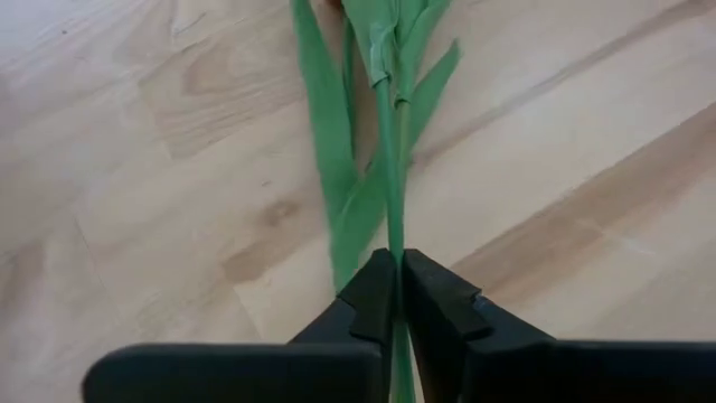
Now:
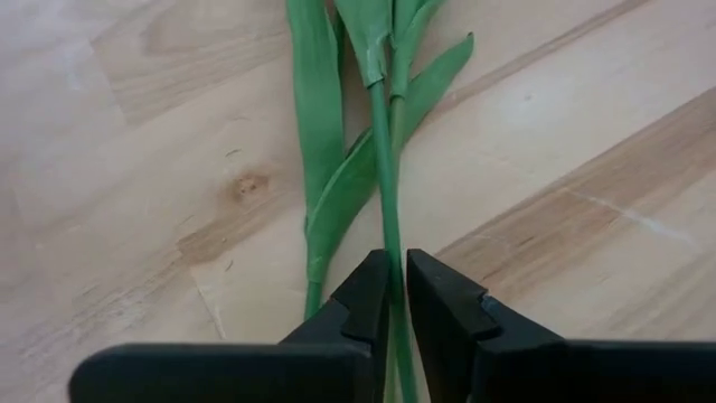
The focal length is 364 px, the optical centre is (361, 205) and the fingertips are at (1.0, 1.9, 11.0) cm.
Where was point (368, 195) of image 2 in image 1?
[381, 217]
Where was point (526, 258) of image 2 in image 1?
[522, 273]
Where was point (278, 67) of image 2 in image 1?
[301, 107]
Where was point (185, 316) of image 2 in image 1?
[231, 327]
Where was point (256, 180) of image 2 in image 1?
[288, 208]
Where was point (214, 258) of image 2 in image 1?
[254, 276]
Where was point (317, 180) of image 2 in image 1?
[336, 206]
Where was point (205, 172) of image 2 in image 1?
[243, 201]
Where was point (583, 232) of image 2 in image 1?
[570, 250]
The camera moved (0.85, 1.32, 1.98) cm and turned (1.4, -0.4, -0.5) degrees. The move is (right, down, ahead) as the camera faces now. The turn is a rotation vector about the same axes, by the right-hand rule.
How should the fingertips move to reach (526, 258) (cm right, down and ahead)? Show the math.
Same point in image 1: (522, 273)
Lens distortion: small
Corrected for the turn = (522, 273) rotated by (-1.4, 0.4, 0.5) degrees = (525, 284)
Shift in y = 284 - 258 = 26 px
Pixels from centre = 284 - 205 = 79 px
Depth = (focal length · move down - pixels from centre · move ahead) / shift = (364 · 1.32 - 79 · 1.98) / 26 = (480.48 - 156.42) / 26 = 324.06 / 26 = 12.5 cm
Right of the camera = (x - centre x) · depth / focal length = (526 - 361) · 12.5 / 364 = 5.7 cm
Down from the camera = (y - centre y) · depth / focal length = (258 - 205) · 12.5 / 364 = 1.8 cm
Offset = (right, down, depth) - fingertips = (5.7, 1.8, 12.5) - (1.0, 1.9, 11.0) = (4.7, -0.1, 1.5) cm
Between the fingers? maybe
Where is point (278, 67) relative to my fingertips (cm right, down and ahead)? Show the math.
Same point in image 1: (301, 107)
Lens distortion: small
Corrected for the turn = (301, 107) rotated by (-1.4, 0.4, 0.5) degrees = (305, 116)
Shift in y = 116 - 67 = 49 px
Pixels from centre = 116 - 205 = -89 px
Depth = (focal length · move down - pixels from centre · move ahead) / shift = (364 · 1.32 - (-89) · 1.98) / 49 = (480.48 - (-176.22)) / 49 = 656.7 / 49 = 13.4 cm
Right of the camera = (x - centre x) · depth / focal length = (278 - 361) · 13.4 / 364 = -3.1 cm
Down from the camera = (y - centre y) · depth / focal length = (67 - 205) · 13.4 / 364 = -5.1 cm
Offset = (right, down, depth) - fingertips = (-3.1, -5.1, 13.4) - (1.0, 1.9, 11.0) = (-4.1, -7.0, 2.4) cm
Between the fingers? no
